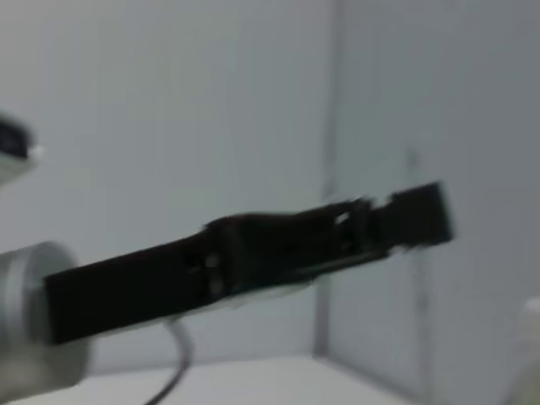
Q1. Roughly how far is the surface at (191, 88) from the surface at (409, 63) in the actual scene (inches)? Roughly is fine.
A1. 9

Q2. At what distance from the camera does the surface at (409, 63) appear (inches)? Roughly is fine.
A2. 32

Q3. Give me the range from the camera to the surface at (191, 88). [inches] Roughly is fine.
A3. 34

